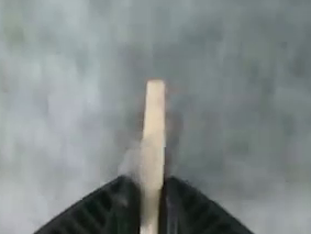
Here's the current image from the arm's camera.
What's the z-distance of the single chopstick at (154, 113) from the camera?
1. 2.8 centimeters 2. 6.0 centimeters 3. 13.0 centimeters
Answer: 3.
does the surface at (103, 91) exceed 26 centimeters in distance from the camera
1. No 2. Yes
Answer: 1.
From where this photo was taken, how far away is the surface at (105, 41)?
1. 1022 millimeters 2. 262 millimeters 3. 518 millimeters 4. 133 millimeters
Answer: 4.
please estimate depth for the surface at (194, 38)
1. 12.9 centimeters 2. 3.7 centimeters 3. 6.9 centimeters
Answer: 1.
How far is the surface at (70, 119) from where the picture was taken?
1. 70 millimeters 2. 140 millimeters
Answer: 2.
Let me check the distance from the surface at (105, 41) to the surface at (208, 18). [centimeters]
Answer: 2.8 centimeters
